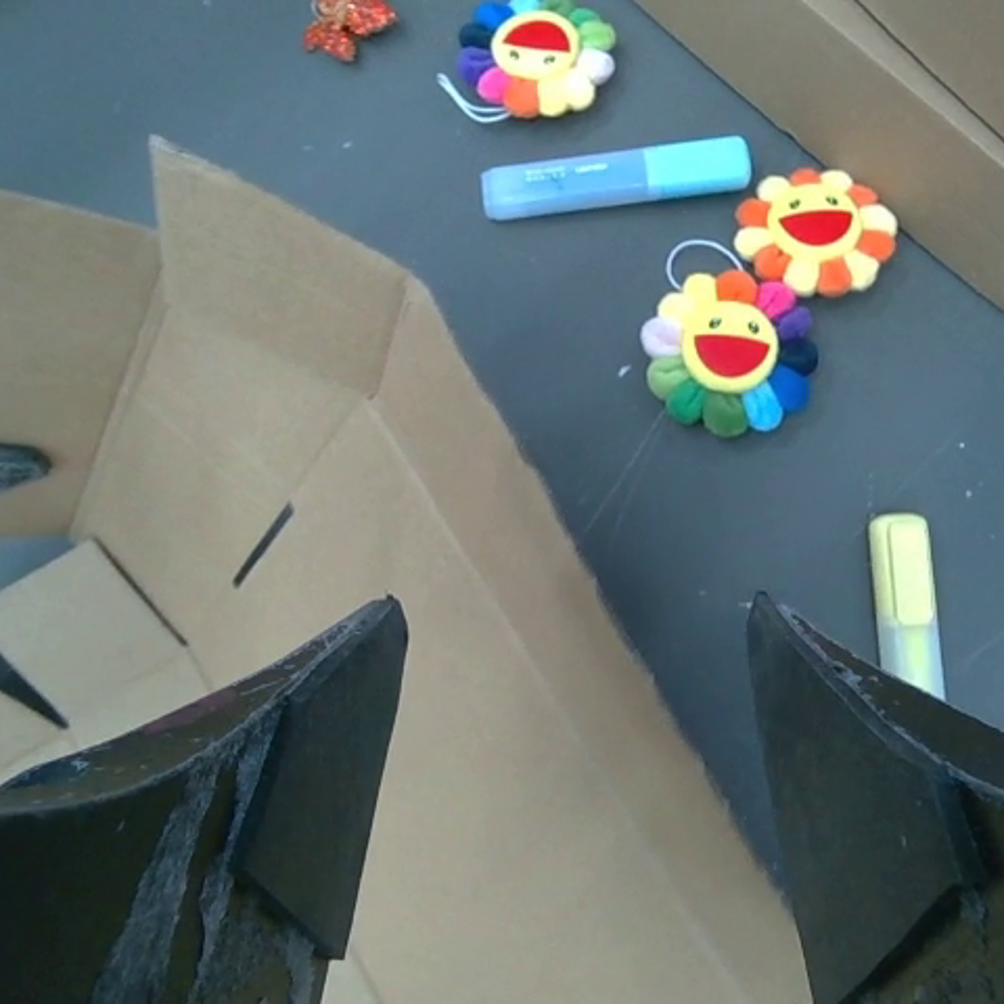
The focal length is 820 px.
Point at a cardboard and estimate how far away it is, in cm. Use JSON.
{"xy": [254, 406], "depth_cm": 24.3}
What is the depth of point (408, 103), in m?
0.38
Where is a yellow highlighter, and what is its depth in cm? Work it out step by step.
Position in the image: (900, 534)
Edges: (874, 611), (935, 605)
Apparent size = sqrt((935 - 874)**2 + (611 - 605)**2) = 61 px
Real size ~ 2.3 cm
Distance = focal length * real size / apparent size = 820 * 2.3 / 61 = 30.9 cm
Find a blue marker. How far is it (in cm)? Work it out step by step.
Position in the image: (691, 168)
Edges: (484, 195), (750, 161)
Apparent size = sqrt((750 - 484)**2 + (195 - 161)**2) = 268 px
Real size ~ 11.7 cm
Distance = focal length * real size / apparent size = 820 * 11.7 / 268 = 35.8 cm
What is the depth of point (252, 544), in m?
0.28
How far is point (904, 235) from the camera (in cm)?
36.6
